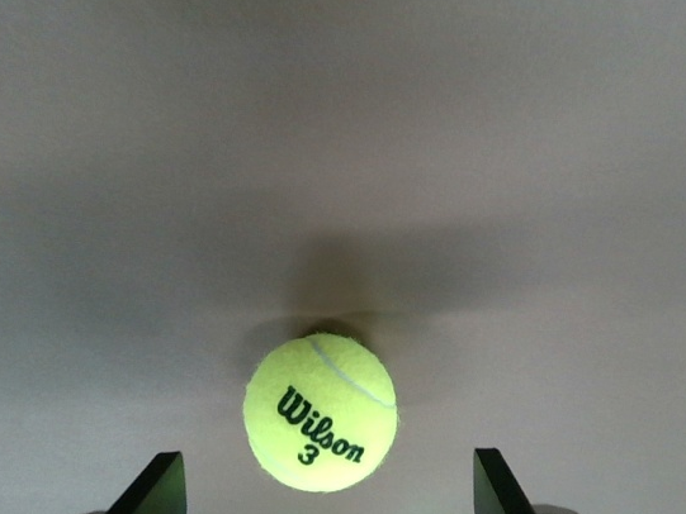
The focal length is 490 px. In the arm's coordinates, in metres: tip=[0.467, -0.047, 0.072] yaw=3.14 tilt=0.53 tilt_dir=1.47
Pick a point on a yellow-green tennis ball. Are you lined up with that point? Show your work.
Yellow-green tennis ball: at (321, 415)
Where the gripper would land: (340, 351)
Error right in the image: about -0.006 m
Error up in the image: about -0.011 m
Image right, in the arm's axes = (cos(yaw), sin(yaw)) = (cos(3.14), sin(3.14)) = (-1.000, 0.002)
Image up, in the arm's axes = (-sin(yaw), cos(yaw)) = (-0.002, -1.000)
Move = error right * image right + error up * image up = -0.006 * (-1.000, 0.002) + (-0.011) * (-0.002, -1.000) = (0.006, 0.011) m
Target = tip + move = (0.467, -0.047) + (0.006, 0.011) = (0.473, -0.036) m
Length of the move = sqrt(0.006^2 + 0.011^2) = 0.013 m
Lined up (within 0.02 m)? 0.013 < 0.02, so yes
